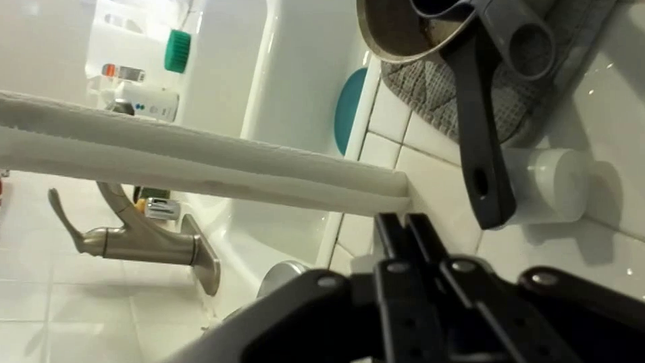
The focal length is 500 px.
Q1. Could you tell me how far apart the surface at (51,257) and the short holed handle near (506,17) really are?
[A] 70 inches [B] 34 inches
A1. [B]

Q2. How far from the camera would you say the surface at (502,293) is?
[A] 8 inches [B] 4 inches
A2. [B]

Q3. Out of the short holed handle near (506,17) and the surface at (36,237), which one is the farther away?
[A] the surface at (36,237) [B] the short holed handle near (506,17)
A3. [A]

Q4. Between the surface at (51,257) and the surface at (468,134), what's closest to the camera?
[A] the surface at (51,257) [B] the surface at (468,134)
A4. [B]

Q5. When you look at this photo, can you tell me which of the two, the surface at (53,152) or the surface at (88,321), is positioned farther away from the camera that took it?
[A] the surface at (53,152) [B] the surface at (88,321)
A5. [B]

